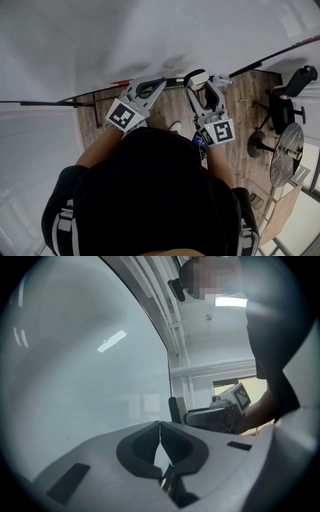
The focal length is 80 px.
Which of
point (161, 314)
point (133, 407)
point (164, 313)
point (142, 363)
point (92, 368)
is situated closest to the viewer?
point (92, 368)

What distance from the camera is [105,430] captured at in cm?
10.9

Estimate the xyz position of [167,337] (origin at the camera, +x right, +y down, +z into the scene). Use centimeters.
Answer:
(23.8, -150.6, 219.6)

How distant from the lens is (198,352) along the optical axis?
217.5 centimetres

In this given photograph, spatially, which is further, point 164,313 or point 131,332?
point 164,313

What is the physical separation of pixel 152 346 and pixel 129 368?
226 mm

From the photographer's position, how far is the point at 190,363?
7.065 ft

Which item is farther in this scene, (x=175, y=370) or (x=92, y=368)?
(x=175, y=370)

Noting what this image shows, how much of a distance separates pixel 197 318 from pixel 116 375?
103.62 inches

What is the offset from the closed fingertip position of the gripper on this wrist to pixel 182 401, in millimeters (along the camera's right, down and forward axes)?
(43, -12, 57)

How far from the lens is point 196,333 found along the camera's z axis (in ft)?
7.089

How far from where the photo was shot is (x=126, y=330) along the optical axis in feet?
0.624

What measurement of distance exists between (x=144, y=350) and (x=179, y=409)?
0.809ft

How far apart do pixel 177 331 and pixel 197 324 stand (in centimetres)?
73.7

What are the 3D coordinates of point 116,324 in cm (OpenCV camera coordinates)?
(-11.7, -16.0, 15.3)

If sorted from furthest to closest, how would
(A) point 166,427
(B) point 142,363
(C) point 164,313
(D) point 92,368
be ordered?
(C) point 164,313, (B) point 142,363, (D) point 92,368, (A) point 166,427

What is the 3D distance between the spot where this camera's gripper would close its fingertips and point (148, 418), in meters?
0.163

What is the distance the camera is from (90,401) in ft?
0.316

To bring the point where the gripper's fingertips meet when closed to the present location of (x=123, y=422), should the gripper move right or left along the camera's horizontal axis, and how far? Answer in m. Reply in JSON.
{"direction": "left", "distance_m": 0.093}

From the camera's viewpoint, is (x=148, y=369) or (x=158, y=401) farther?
(x=158, y=401)

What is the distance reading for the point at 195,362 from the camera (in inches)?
83.72

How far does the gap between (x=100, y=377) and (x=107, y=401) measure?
0.153 ft

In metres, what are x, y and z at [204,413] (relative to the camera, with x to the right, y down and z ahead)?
(0.093, 0.062, 0.141)

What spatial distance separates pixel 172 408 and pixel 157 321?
2179 millimetres

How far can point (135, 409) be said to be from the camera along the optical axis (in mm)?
199

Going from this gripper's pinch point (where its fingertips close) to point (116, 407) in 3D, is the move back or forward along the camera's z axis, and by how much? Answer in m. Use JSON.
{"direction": "forward", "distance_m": 0.033}

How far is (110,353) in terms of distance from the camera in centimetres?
14.1
